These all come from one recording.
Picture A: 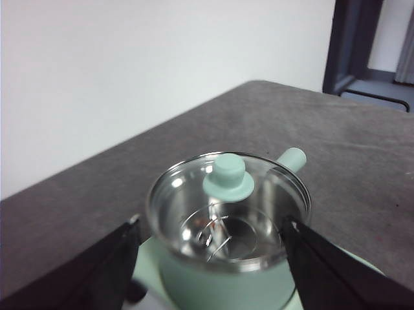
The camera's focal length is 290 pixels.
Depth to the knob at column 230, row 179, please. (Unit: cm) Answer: 26.2 centimeters
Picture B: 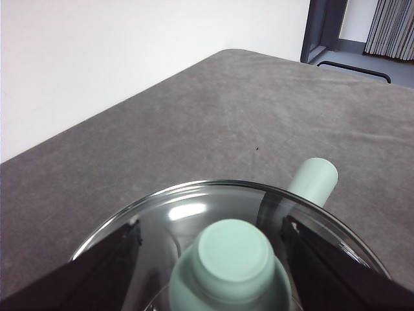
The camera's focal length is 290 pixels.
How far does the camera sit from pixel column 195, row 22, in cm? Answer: 65.7 centimeters
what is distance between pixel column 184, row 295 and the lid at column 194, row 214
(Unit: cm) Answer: 8.3 centimeters
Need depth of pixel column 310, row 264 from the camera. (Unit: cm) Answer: 9.4 centimeters
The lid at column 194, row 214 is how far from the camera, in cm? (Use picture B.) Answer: 19.1 centimeters
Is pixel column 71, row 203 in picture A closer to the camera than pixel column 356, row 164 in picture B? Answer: no
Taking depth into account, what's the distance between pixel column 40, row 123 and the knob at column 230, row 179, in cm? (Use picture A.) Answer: 42.4 centimeters
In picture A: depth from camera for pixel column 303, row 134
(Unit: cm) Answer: 67.3 centimeters
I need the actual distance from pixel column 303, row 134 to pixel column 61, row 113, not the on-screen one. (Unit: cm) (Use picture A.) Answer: 50.6 centimeters
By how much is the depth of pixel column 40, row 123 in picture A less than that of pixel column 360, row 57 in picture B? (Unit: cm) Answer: 236.1 centimeters
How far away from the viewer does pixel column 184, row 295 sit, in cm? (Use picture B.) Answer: 10.9 centimeters
